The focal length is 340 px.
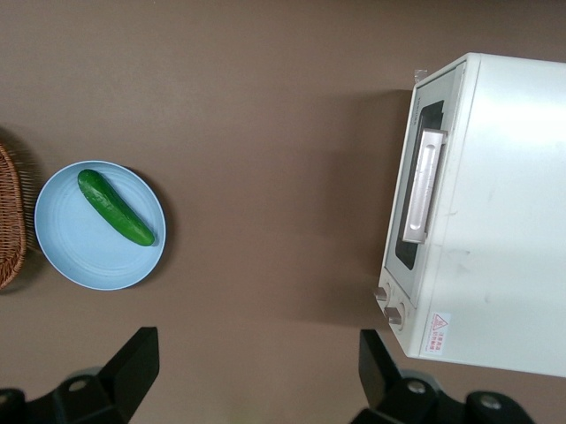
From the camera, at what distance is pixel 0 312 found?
24.89 inches

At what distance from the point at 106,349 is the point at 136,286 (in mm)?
144

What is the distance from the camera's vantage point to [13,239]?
0.592 metres

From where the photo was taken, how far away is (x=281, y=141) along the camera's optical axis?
575 mm

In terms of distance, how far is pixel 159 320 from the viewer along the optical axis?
632mm

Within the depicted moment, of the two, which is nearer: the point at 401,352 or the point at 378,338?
the point at 378,338

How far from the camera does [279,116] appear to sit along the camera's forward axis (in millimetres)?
567

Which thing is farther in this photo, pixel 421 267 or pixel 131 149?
pixel 131 149

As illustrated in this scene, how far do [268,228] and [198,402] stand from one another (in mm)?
376

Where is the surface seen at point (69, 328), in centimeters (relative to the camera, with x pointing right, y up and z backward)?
(-41.1, -21.9, -63.7)

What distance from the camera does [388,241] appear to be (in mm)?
576

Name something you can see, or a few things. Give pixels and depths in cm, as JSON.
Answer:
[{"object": "red-and-white label", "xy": [436, 333], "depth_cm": 40.6}]

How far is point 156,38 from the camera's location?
0.548m

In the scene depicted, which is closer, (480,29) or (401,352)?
(480,29)

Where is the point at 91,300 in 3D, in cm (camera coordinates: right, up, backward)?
(-36.3, -16.4, -62.7)

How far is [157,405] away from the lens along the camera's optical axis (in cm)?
66.3

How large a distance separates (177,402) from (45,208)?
43.6 centimetres

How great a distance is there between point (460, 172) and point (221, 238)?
1.295 ft
